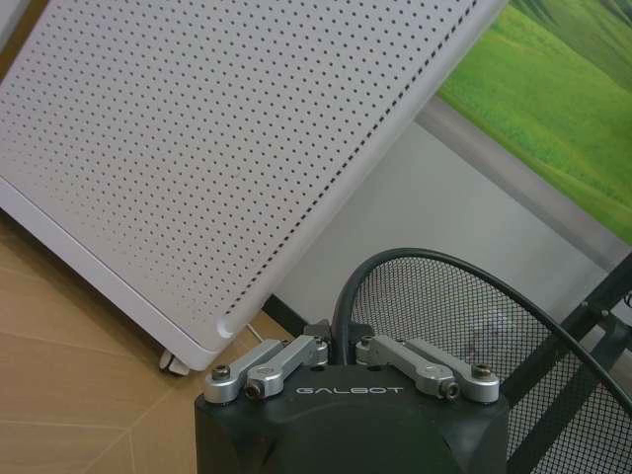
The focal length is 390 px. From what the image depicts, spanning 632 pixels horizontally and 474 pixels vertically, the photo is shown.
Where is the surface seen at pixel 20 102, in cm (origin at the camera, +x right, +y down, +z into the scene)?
(-48.3, -22.7, 62.7)

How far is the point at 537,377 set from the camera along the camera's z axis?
0.920 metres

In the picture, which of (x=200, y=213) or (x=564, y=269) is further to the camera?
(x=564, y=269)

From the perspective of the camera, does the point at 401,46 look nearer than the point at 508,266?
Yes

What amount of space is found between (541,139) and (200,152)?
0.875 meters

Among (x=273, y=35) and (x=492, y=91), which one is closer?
(x=273, y=35)

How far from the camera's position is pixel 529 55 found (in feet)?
3.246

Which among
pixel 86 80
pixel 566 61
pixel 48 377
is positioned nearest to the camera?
pixel 48 377

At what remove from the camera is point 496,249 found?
1047 millimetres

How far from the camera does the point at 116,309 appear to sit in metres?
0.720

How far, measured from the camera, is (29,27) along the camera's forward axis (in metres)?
0.655

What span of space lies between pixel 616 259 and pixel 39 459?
1249 mm

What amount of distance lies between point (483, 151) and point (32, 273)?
1.039 metres

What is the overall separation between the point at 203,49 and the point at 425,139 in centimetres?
65.7

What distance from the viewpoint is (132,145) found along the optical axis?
60.6 cm

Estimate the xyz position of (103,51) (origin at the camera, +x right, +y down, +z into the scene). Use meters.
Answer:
(-0.332, -0.294, 0.597)

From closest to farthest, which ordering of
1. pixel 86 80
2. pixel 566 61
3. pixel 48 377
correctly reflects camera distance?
pixel 48 377 → pixel 86 80 → pixel 566 61

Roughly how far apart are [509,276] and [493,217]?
6.46 inches

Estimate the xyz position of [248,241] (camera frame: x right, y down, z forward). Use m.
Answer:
(-0.106, -0.001, 0.597)

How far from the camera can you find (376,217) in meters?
1.085

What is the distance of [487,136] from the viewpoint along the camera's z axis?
102.2 cm

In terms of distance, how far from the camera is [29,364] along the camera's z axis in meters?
0.515

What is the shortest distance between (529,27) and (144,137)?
0.975m
